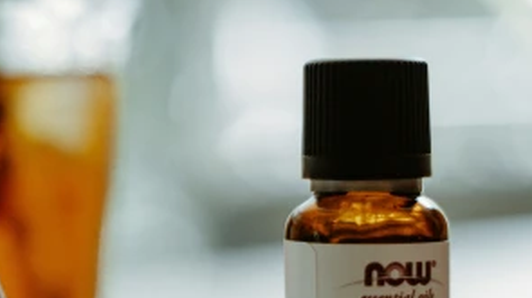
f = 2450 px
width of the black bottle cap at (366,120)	0.024 meters
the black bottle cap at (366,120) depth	0.475 meters
